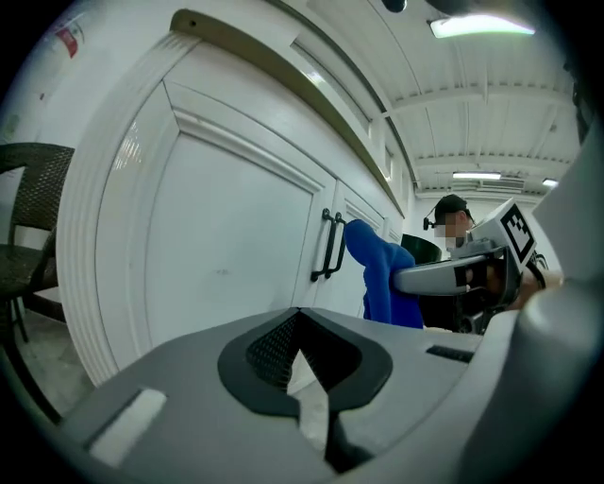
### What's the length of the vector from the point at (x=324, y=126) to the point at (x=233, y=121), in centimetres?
16.4cm

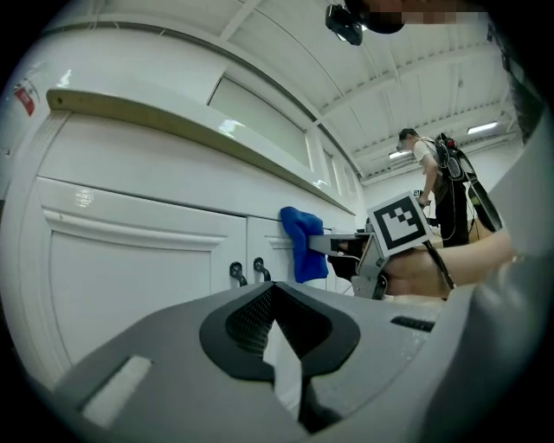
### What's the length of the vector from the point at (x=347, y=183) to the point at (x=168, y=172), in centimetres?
312.9cm

